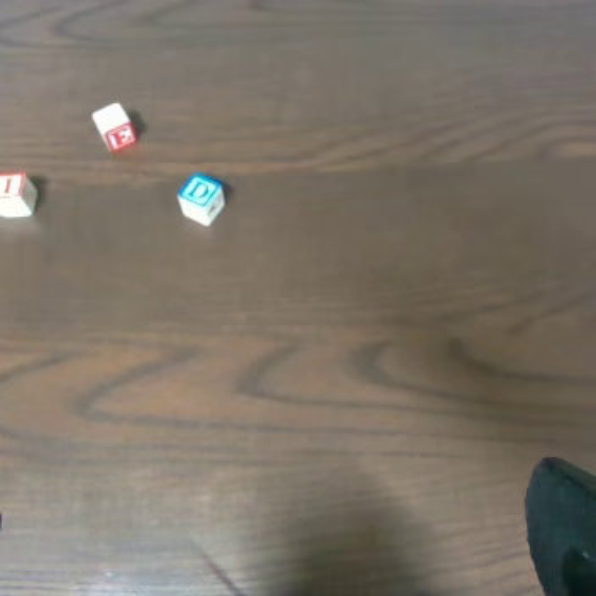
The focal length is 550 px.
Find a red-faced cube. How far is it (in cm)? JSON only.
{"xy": [112, 121], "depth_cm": 54.3}
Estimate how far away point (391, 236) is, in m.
0.494
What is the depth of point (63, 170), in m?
0.559
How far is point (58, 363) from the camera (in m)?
0.468
